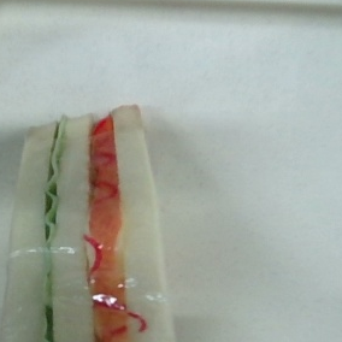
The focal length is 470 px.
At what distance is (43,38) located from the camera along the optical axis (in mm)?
188

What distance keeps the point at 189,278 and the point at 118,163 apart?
0.075 m

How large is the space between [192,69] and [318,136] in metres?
0.059

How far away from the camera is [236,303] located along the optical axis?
0.205 m

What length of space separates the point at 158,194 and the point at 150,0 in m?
0.078

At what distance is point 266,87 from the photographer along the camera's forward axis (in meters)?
0.193

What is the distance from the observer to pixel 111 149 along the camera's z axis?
0.160m

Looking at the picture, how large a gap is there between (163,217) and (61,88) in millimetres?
69

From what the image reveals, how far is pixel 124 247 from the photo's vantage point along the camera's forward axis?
0.439 ft

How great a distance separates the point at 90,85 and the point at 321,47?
0.306 feet

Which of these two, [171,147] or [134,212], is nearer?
[134,212]

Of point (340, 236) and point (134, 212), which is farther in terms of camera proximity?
point (340, 236)

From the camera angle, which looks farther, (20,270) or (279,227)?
(279,227)

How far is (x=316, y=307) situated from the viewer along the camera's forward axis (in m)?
0.206

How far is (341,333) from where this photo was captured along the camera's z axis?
8.24 inches

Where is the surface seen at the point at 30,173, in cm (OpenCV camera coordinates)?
(-4.7, 0.1, 15.5)

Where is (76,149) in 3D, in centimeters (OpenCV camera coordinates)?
(-3.3, -0.7, 15.9)

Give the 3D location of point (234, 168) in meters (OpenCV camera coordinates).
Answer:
(0.026, -0.001, 0.197)

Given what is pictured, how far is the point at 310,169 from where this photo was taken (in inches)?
7.79

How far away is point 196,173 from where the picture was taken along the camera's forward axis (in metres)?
0.197

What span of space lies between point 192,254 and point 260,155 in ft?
0.166
